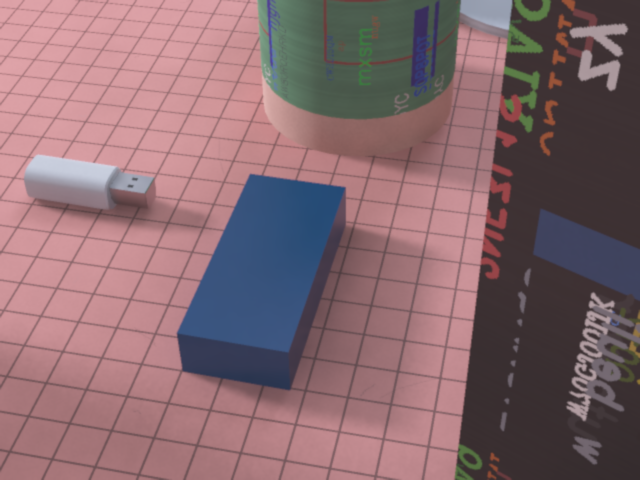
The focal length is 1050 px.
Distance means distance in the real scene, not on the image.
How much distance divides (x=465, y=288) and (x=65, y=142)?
14.7 centimetres

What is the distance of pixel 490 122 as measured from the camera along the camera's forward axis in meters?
0.361

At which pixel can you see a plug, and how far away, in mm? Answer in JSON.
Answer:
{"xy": [87, 184], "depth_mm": 323}

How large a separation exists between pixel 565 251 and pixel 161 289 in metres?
0.162

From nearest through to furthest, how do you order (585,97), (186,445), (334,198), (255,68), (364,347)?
(585,97) < (186,445) < (364,347) < (334,198) < (255,68)

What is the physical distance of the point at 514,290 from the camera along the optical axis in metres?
0.178

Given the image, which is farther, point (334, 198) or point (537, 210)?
point (334, 198)

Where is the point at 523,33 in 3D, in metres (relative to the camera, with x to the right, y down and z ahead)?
(0.029, -0.029, 0.147)

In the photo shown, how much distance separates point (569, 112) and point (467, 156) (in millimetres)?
198

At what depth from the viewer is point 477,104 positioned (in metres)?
0.369

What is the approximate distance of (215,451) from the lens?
0.855 feet

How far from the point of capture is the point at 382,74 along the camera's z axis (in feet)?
1.074

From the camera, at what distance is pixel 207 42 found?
1.320 feet

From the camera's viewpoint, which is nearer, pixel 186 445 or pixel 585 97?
pixel 585 97

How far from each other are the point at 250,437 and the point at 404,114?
0.127 meters

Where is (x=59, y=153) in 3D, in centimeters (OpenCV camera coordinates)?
(-8.7, -2.9, 35.2)

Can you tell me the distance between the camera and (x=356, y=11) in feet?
1.024

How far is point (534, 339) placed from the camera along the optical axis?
0.596 feet
